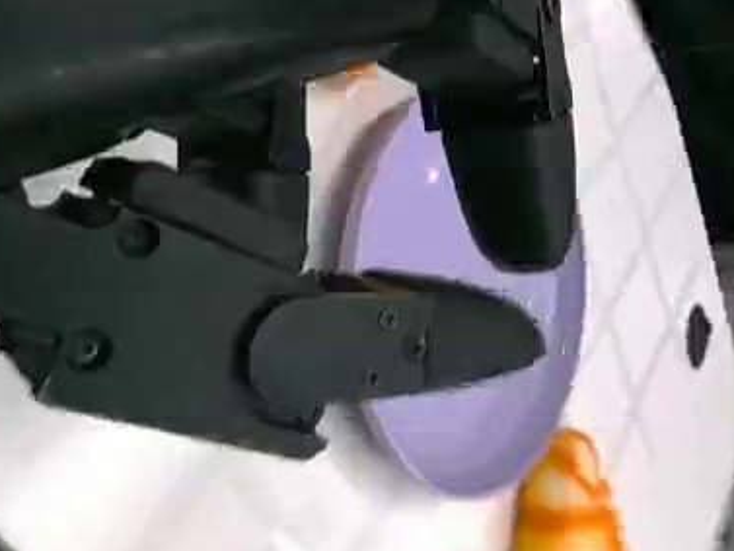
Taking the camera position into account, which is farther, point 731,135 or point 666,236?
point 731,135

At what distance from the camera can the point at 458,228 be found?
37.7cm

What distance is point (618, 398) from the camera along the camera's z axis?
540mm

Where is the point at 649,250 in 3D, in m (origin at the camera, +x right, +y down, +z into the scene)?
(0.220, -0.020, 0.580)

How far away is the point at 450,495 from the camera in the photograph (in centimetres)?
34.4

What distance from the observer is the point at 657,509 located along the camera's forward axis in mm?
597

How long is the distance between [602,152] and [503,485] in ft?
0.834

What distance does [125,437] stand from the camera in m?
0.251

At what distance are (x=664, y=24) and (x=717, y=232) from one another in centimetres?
28.3

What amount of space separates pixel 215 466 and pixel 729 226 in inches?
31.63

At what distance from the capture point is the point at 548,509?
41.6cm

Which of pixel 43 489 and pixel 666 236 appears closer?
pixel 43 489

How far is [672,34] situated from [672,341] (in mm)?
352

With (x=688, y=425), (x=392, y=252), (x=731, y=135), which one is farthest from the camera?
(x=731, y=135)

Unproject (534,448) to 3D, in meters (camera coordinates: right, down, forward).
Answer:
(0.088, 0.091, 0.399)

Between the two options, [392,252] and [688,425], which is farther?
[688,425]

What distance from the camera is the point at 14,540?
0.743 feet

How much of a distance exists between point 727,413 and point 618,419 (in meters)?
0.271

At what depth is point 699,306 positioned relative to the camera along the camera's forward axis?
675 mm

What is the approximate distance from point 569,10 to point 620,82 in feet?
0.287

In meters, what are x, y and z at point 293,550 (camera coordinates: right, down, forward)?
(-0.028, 0.106, 0.305)

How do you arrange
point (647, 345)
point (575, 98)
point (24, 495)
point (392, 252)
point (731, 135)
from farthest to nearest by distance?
point (731, 135) > point (647, 345) > point (575, 98) > point (392, 252) > point (24, 495)

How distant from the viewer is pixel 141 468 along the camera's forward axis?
0.256 meters
